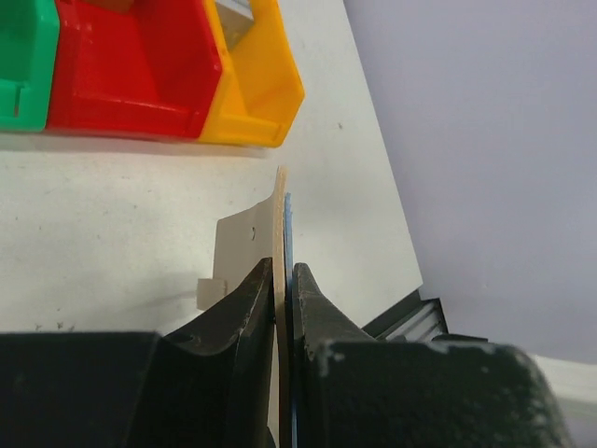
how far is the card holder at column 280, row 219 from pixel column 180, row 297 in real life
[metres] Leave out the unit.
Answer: 0.211
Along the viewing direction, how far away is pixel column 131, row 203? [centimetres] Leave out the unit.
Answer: 29.0
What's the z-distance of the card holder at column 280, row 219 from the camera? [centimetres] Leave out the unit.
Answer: 12.5
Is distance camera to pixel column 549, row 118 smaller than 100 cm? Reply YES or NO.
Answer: YES.
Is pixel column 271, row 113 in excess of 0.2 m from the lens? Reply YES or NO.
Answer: YES.
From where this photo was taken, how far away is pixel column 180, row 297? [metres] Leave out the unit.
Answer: 0.305
